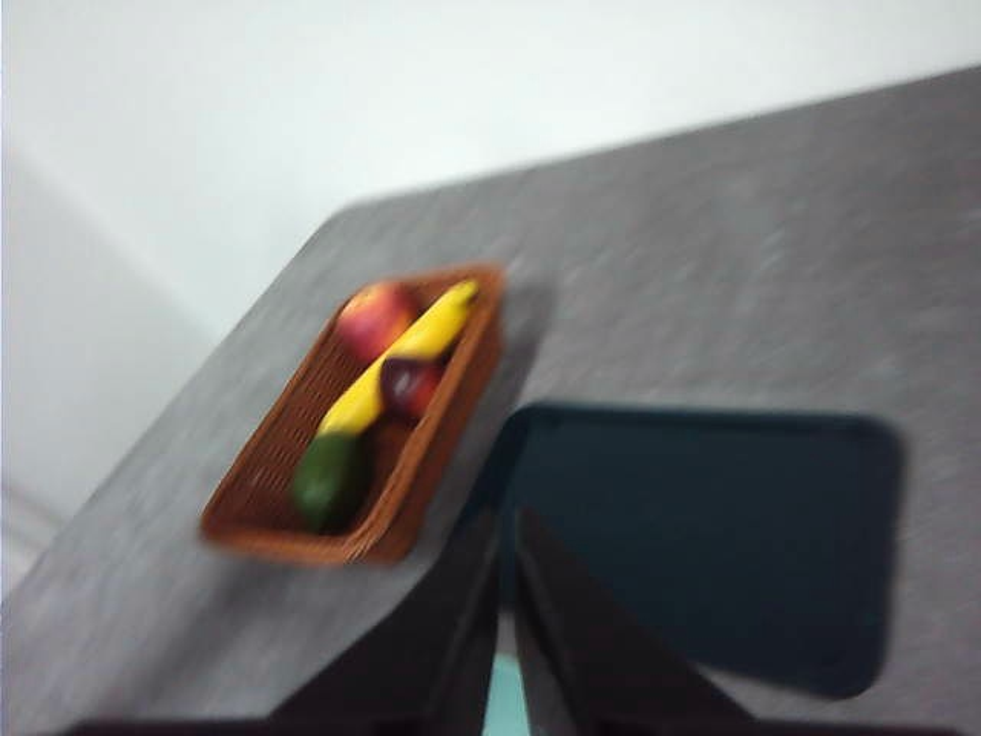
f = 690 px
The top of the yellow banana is 8 cm above the table.
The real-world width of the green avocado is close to 6 cm.
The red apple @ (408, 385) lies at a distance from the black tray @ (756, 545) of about 27 cm.
